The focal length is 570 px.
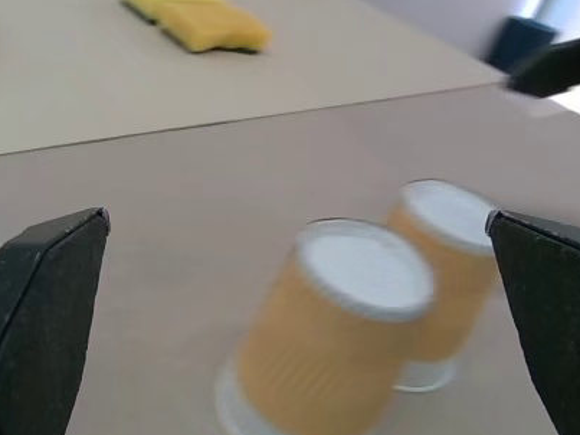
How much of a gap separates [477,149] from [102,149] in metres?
0.364

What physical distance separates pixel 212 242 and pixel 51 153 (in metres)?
0.118

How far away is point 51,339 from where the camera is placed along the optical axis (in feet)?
0.241

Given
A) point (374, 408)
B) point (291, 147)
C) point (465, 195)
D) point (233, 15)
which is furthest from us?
point (233, 15)

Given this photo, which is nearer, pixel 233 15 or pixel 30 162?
pixel 30 162

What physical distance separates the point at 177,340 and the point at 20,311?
0.662 ft

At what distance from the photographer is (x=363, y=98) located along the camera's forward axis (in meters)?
0.583

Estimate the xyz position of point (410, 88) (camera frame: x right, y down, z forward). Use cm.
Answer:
(13.7, -14.8, 65.5)

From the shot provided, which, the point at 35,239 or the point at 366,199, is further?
the point at 366,199

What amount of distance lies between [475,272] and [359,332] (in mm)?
84

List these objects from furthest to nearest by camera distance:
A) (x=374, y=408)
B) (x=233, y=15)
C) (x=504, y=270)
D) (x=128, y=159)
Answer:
(x=233, y=15)
(x=128, y=159)
(x=374, y=408)
(x=504, y=270)

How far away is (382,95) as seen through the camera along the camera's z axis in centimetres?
60.8

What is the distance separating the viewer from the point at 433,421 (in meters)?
0.269

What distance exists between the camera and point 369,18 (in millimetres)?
883

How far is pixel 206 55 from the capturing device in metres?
0.553

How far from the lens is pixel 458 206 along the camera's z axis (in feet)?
0.882

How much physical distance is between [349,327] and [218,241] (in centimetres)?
14.6

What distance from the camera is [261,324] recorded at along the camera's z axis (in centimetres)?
21.9

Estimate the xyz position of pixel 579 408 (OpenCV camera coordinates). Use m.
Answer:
(0.039, 0.026, 0.080)

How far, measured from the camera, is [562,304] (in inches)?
3.27

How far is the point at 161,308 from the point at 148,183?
0.341 feet

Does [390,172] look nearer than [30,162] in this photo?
No

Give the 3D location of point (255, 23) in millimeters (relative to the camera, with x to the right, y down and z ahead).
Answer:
(-37, -205, 593)
